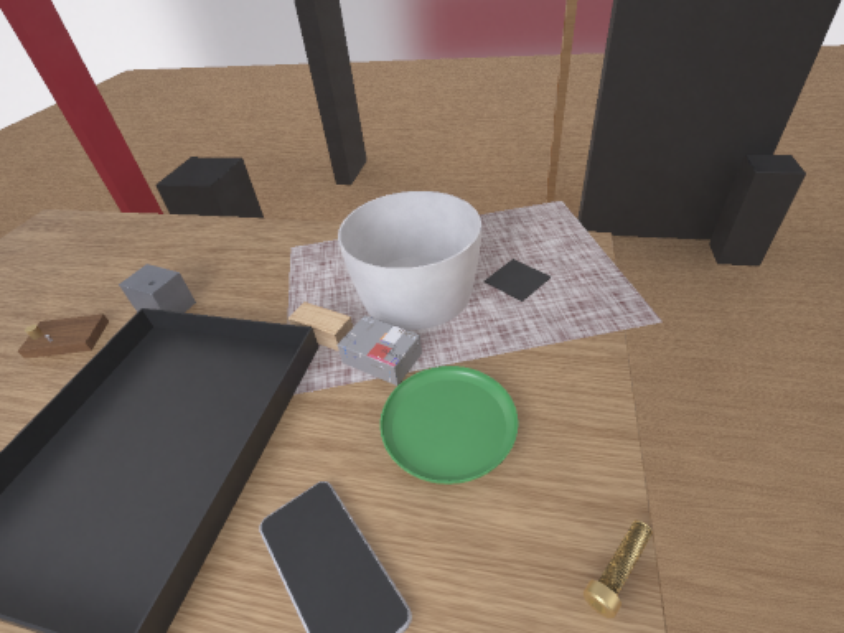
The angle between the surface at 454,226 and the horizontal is 84 degrees.
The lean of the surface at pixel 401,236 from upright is 8 degrees.
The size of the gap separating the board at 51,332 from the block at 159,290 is 40 mm.
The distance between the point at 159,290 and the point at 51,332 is 161 mm.
